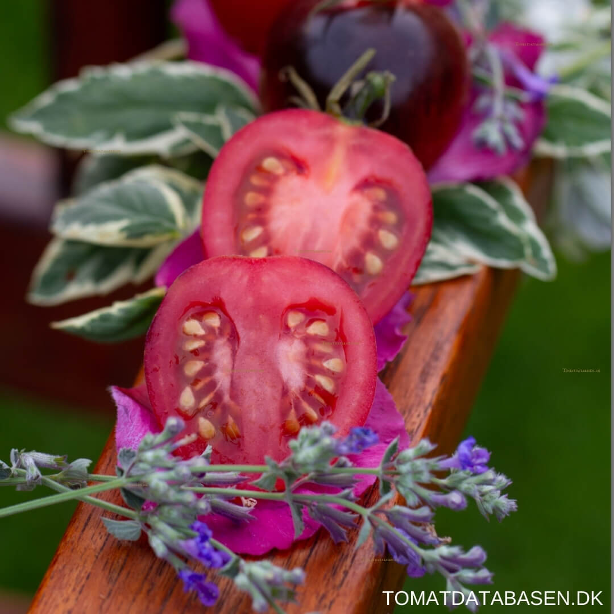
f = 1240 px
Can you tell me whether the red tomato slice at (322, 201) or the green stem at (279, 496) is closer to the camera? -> Looks like the green stem.
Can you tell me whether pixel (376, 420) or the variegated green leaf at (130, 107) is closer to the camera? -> Looks like pixel (376, 420).
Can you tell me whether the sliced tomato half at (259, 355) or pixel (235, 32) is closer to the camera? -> Looks like the sliced tomato half at (259, 355).
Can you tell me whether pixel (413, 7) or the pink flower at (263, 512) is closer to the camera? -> Looks like the pink flower at (263, 512).
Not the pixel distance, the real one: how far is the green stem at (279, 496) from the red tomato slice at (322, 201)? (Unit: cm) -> Approximately 8.1 cm.
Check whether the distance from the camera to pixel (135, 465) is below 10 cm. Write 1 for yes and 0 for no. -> 0
